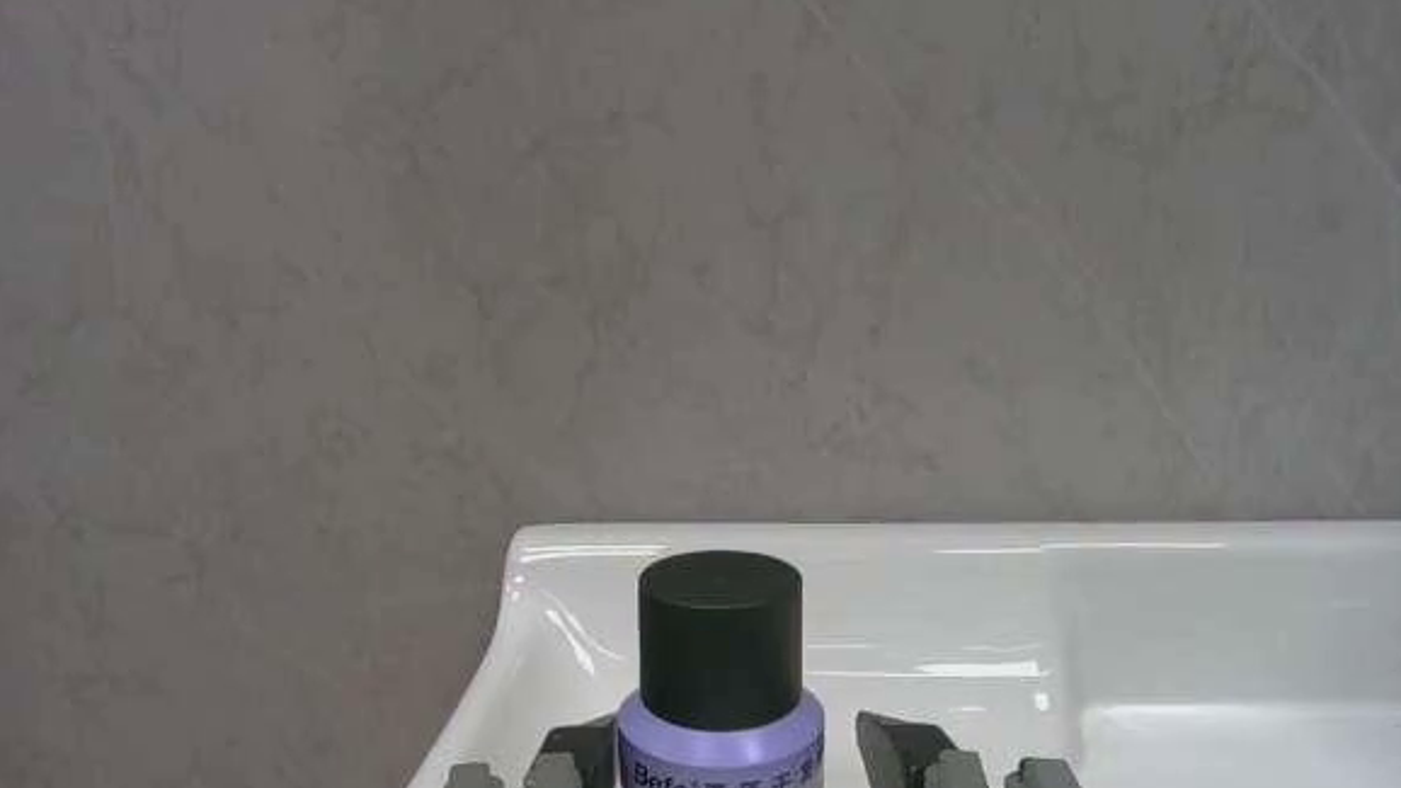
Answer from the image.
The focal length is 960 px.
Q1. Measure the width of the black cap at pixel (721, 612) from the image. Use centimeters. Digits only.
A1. 3.2

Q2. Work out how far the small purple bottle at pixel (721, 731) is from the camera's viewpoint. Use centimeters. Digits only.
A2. 18.7

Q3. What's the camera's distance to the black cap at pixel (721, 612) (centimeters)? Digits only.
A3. 18.2

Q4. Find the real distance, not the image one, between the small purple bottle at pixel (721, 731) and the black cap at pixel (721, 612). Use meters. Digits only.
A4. 0.024

